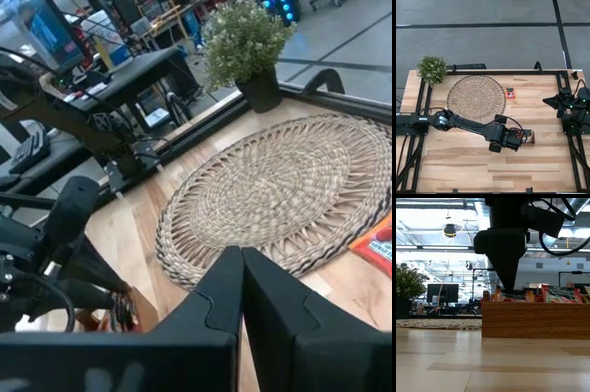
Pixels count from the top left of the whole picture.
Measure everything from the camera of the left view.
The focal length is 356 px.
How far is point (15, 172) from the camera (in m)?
1.153
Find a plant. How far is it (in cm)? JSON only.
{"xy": [241, 40], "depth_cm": 63.9}
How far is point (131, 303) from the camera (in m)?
0.374
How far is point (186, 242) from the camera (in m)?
0.519
